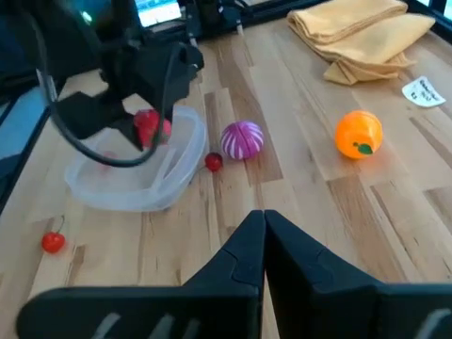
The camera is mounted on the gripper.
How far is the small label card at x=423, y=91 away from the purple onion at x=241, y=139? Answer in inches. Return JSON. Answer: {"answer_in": 10.6}
